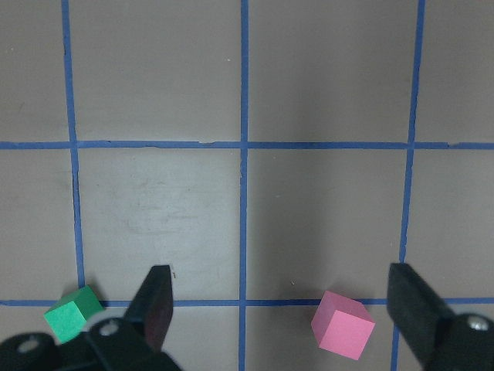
1. If someone who confuses left with right were asked to point at the object on the left here, which would they point at, the green cube near 73,313 or the pink cube near 343,324?
The pink cube
2. If the camera image were accidentally flipped horizontally twice, which side of the gripper would the green cube near 73,313 be on, right or left?
Left
